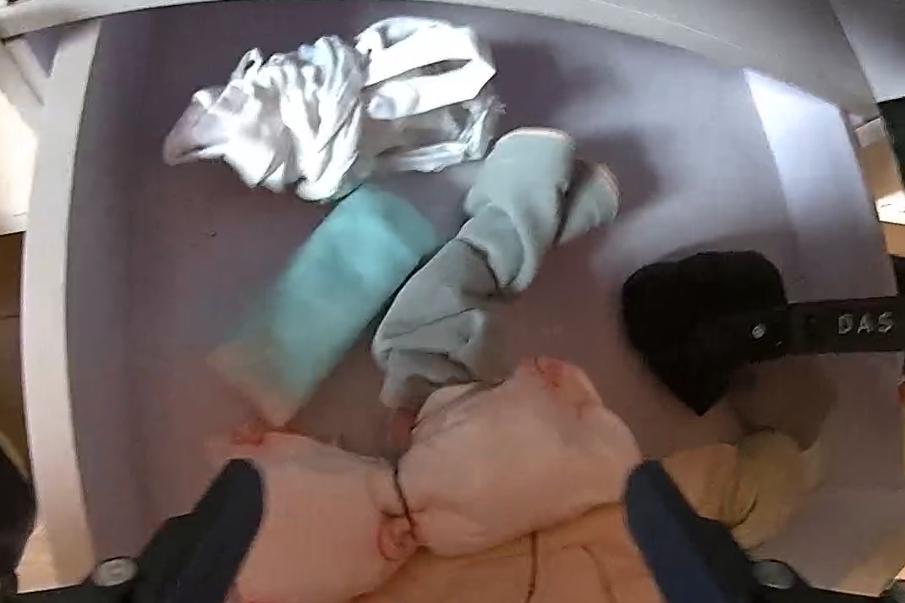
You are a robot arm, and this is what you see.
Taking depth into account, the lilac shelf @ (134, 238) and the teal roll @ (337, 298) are 108 mm apart.
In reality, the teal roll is 47 mm wide.
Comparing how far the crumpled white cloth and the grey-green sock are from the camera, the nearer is the crumpled white cloth.
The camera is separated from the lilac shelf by 219 mm.
